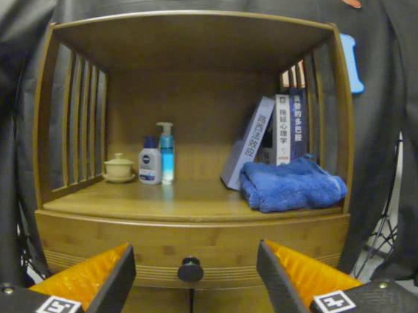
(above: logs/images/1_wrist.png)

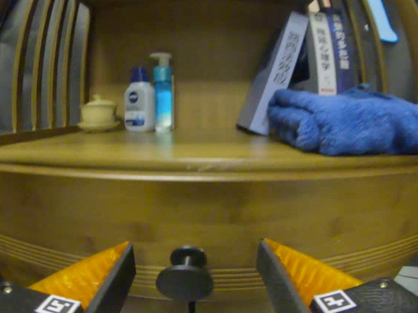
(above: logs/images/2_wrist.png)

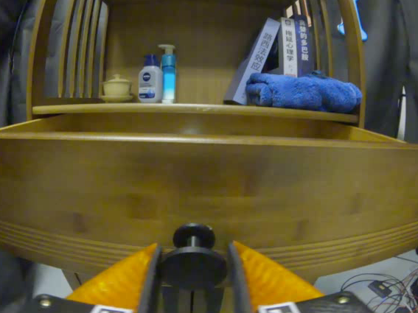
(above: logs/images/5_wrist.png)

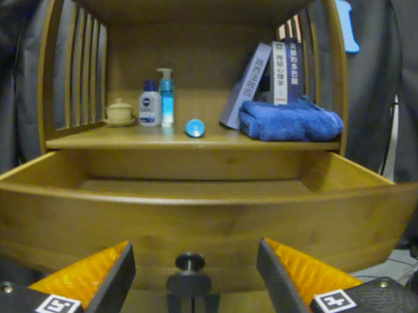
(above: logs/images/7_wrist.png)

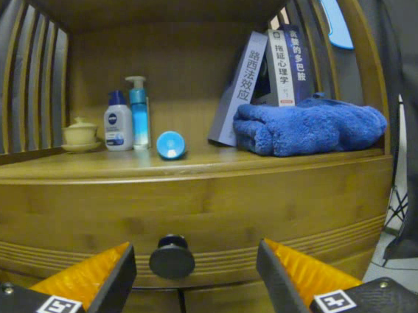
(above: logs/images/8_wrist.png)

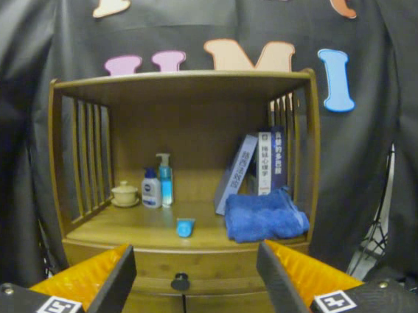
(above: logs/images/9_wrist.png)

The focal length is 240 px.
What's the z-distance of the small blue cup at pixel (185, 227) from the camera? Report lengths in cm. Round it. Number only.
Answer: 52
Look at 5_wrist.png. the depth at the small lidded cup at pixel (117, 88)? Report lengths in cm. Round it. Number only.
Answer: 54
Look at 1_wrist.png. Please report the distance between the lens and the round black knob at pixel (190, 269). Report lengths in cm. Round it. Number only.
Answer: 29
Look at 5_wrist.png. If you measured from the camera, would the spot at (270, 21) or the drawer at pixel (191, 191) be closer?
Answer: drawer at pixel (191, 191)
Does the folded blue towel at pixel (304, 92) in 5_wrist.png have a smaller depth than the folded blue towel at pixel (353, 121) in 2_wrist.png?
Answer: no
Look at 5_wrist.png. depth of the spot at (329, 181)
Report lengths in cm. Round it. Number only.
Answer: 13
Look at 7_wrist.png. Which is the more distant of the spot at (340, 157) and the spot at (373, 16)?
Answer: spot at (373, 16)
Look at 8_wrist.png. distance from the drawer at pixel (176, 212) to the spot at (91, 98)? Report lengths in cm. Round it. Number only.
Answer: 48
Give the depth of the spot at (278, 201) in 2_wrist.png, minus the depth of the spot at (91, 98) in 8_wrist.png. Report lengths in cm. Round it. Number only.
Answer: -36
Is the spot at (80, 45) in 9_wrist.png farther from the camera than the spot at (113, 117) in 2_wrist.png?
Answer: yes
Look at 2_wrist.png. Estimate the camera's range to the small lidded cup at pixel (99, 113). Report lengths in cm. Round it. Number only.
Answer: 42
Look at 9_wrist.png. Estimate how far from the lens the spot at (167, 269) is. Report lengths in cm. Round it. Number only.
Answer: 44
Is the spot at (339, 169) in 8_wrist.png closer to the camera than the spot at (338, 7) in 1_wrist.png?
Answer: yes
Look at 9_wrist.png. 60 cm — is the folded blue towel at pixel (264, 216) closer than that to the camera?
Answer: yes
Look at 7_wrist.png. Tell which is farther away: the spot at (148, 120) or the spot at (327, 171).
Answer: spot at (148, 120)
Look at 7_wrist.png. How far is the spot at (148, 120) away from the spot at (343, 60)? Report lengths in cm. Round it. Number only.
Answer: 48
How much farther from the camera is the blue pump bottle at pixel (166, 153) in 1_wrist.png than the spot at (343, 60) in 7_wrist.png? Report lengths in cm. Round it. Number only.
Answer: 25
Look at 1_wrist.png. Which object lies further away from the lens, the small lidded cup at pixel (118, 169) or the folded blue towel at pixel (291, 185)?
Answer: small lidded cup
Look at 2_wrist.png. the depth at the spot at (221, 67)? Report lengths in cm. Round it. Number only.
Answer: 51
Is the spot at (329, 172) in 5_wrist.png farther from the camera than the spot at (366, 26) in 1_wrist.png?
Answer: no
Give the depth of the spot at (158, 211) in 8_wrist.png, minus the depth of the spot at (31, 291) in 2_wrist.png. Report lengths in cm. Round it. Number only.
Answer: 13
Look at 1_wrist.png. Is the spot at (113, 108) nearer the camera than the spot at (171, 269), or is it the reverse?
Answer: spot at (171, 269)
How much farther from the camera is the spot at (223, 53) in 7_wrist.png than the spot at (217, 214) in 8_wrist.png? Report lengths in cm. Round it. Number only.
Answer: 46
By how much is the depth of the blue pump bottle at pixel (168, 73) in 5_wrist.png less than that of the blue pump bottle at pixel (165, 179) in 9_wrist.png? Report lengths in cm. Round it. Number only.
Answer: 17
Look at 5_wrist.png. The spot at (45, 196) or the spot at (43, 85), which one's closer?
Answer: spot at (45, 196)
